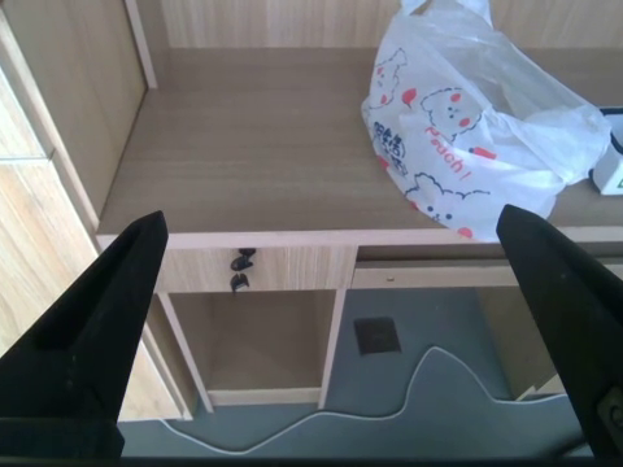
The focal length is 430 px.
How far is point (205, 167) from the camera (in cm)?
56.4
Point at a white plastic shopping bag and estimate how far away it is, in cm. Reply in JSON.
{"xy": [488, 135], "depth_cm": 42.5}
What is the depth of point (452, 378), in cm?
107.9
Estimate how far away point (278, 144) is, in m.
0.60
